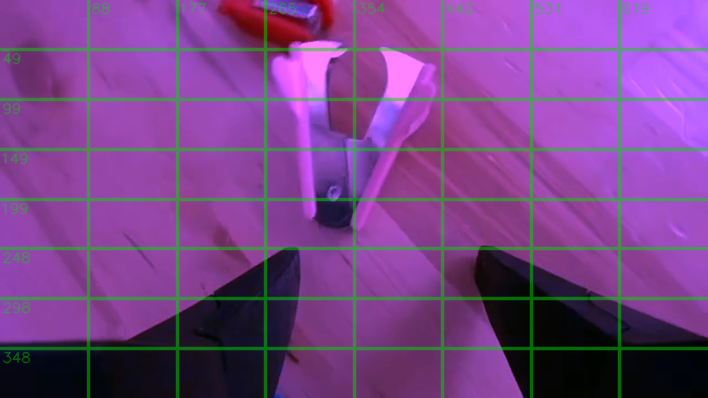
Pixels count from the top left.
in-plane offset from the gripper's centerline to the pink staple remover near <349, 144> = left: 14 mm, then up: 32 mm
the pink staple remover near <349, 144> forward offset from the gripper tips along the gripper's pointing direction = 18 mm
